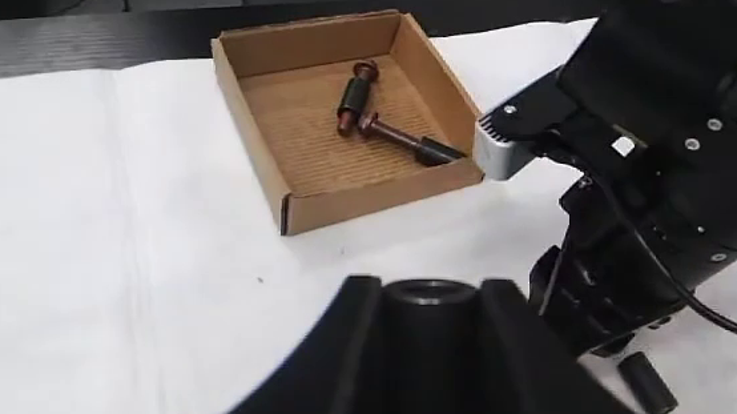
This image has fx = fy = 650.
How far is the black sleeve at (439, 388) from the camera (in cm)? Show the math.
Real span ≈ 1.6 cm
Opposite edges: (383, 388), (479, 388)
Span in the image = 479 - 383 = 96 px
Depth = focal length × real span / span in the image = 650 × 1.6 / 96 = 10.8 cm
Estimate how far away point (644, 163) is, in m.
0.274
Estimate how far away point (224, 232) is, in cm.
40.4
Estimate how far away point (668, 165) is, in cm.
26.0
